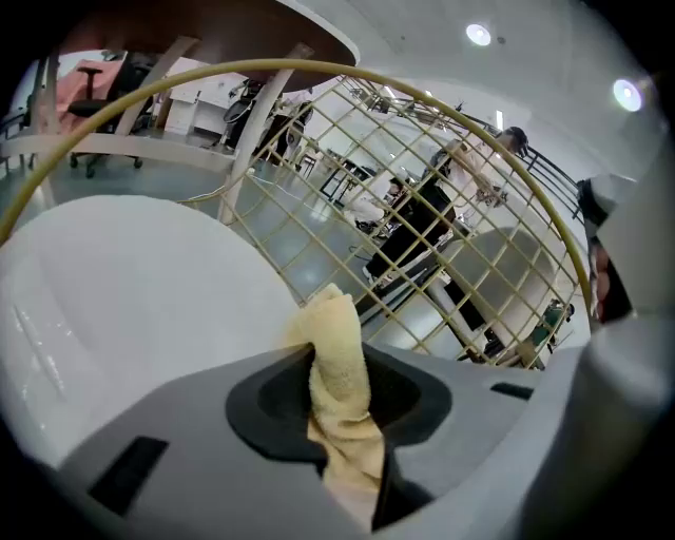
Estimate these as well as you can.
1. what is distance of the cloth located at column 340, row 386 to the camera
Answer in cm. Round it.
8 cm.
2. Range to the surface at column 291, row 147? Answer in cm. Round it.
287 cm.
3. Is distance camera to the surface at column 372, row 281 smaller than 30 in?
No.
